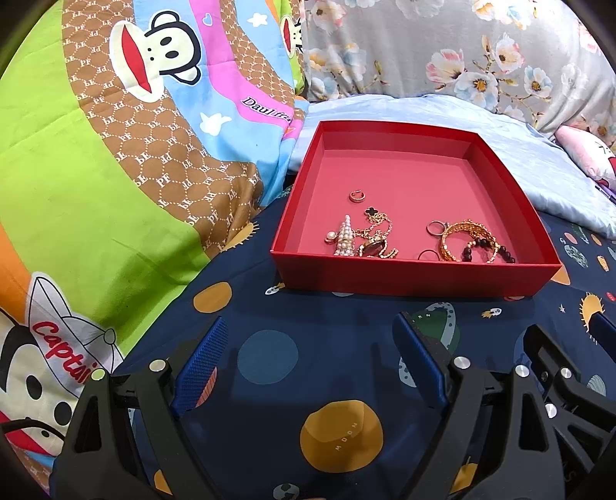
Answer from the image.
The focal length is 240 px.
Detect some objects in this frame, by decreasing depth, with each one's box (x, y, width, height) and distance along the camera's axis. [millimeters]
1. red box: [271, 121, 290, 176]; 268 mm
2. gold ring: [349, 190, 17, 13]; 255 mm
3. pearl hair clip: [325, 215, 30, 41]; 198 mm
4. black bead bracelet: [462, 238, 54, 25]; 184 mm

